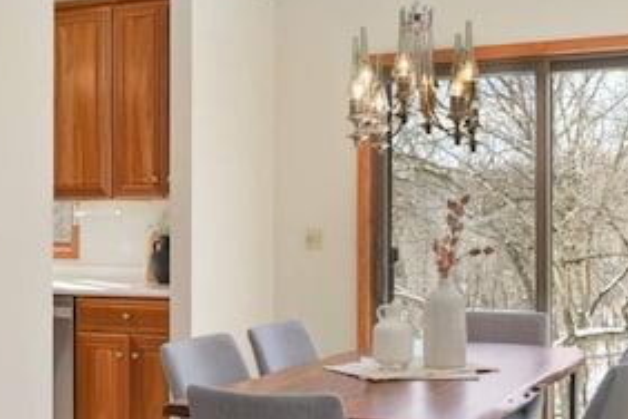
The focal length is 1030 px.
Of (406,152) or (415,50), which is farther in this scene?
(406,152)

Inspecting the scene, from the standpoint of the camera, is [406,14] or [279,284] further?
[279,284]

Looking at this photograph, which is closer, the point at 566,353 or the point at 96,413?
the point at 566,353

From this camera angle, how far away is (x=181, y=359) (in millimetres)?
3270

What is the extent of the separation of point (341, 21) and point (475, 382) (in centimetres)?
276

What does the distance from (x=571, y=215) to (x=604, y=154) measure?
339 mm

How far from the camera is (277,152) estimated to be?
18.5 feet

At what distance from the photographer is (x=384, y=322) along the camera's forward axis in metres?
3.50

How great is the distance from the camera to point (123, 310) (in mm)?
5295

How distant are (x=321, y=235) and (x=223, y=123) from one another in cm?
84

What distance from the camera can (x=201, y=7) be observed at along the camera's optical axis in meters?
4.95

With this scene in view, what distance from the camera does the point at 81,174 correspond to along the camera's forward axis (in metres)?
5.62

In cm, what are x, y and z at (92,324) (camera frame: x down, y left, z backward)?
(59, 114, -540)

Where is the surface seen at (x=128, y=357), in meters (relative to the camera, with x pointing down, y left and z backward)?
(0.75, 0.94, -5.28)

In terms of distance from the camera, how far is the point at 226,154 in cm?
516

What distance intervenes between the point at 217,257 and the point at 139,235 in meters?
1.05

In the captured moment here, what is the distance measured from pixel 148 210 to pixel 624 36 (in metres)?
2.78

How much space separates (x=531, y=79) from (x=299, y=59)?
4.15 ft

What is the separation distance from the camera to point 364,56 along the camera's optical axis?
140 inches

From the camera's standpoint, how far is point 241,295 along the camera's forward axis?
17.4 feet

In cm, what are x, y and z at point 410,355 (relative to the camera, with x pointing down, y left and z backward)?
(50, -33, -348)
